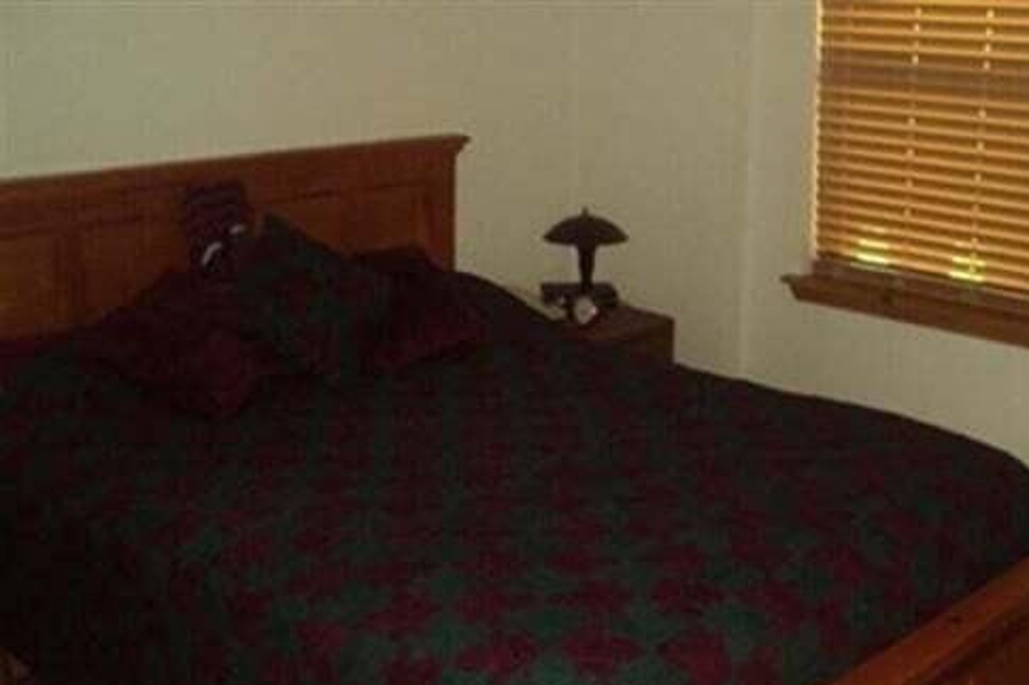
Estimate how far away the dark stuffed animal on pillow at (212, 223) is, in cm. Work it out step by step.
Edges: (210, 181), (210, 266)
True span: about 23.0 cm
Span in pixels = 266 - 181 = 85 px
Focal length: about 1360 px
Distance from the camera = focal length * true span / span in pixels = 1360 * 23.0 / 85 = 368.0 cm
